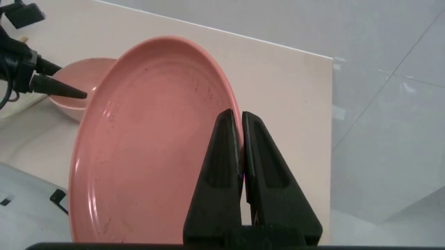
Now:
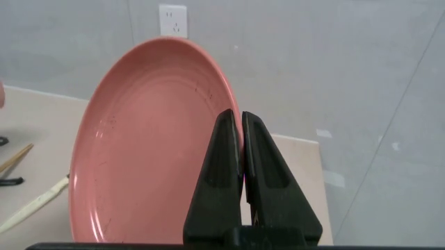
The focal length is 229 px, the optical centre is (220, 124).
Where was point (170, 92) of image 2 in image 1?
moved
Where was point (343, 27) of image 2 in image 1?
out of view
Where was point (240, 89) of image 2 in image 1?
out of view
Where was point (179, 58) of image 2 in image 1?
moved
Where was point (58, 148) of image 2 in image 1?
[55, 44]
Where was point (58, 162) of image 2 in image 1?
[57, 57]
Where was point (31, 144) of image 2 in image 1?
[25, 37]
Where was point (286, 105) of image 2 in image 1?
[302, 11]
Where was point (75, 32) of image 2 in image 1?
out of view
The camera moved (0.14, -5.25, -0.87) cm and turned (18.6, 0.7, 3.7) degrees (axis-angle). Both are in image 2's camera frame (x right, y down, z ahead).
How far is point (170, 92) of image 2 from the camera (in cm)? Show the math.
In image 1: it moved, so can't triangulate
Depth: about 18.3 cm
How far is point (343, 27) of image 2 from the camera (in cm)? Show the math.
In image 1: out of view, so can't triangulate
Depth: about 56.3 cm
